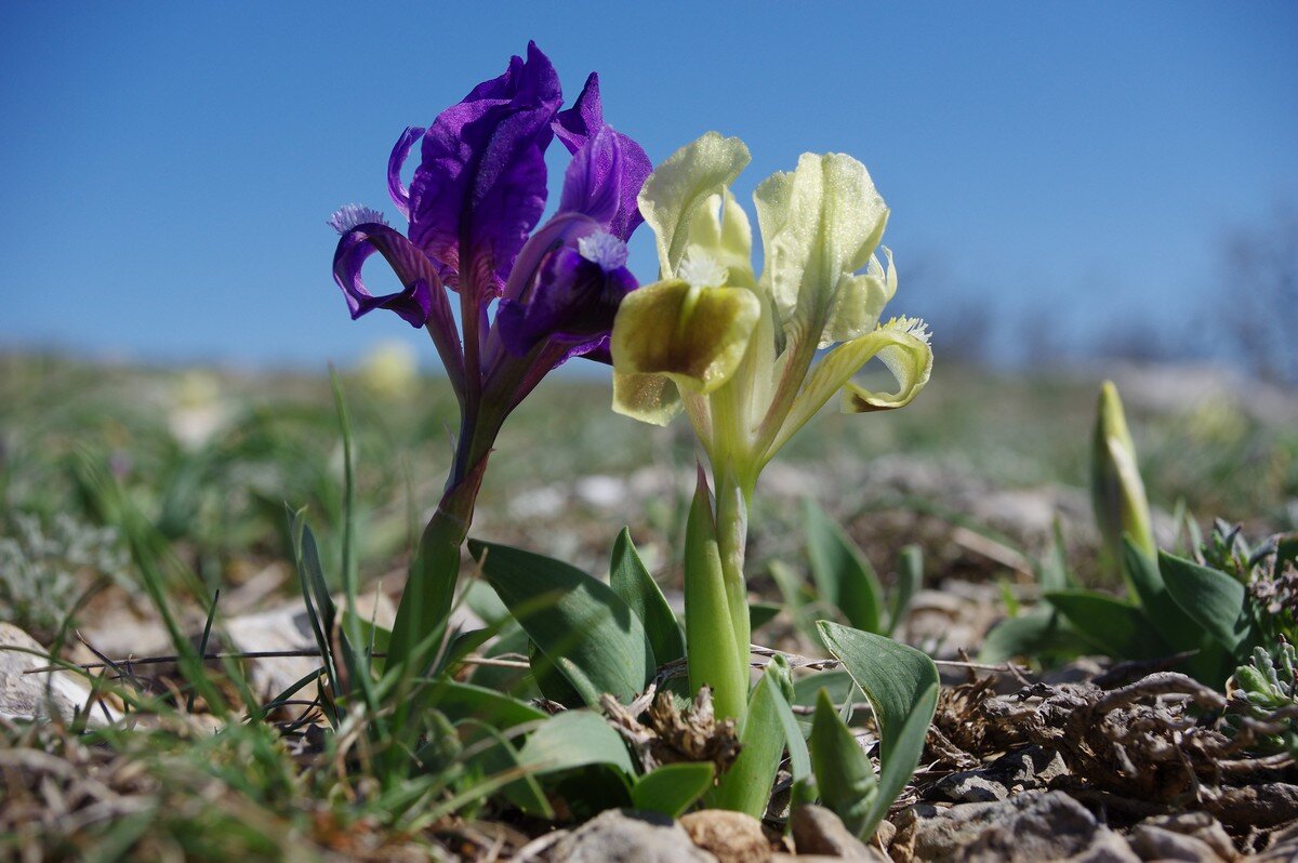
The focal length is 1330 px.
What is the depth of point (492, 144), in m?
0.242
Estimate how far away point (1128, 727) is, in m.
0.254
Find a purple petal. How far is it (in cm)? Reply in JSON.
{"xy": [486, 173], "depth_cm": 24.2}
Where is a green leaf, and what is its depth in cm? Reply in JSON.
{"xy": [890, 703], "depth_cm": 24.5}
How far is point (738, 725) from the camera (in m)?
0.234
